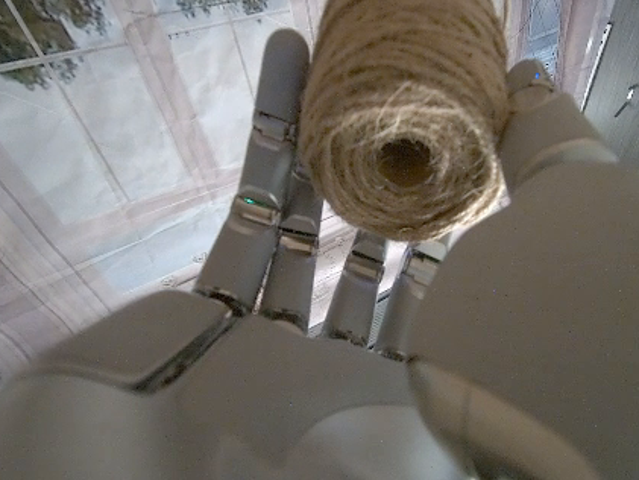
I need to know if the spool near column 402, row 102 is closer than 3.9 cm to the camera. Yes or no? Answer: No
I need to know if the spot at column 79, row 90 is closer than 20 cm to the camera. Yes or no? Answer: No
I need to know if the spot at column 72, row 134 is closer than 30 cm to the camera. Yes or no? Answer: No
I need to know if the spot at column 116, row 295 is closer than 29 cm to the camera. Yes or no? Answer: No
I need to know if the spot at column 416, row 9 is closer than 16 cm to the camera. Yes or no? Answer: Yes
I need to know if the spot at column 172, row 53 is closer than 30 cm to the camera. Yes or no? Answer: No
